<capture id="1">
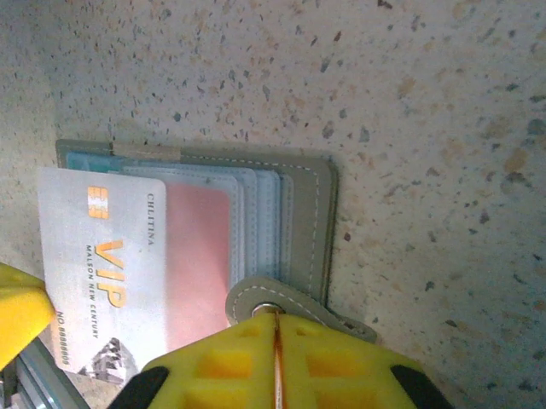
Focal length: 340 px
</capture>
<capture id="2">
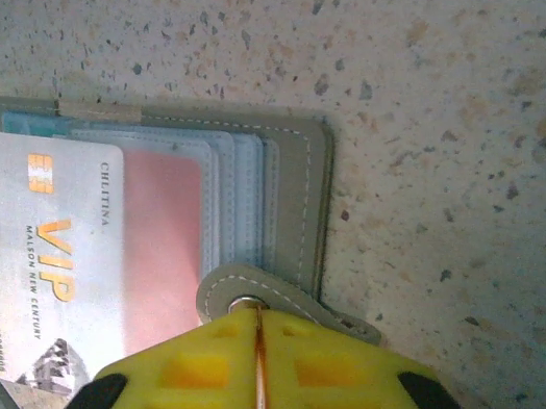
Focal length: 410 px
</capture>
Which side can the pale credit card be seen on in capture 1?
left

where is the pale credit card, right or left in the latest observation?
left

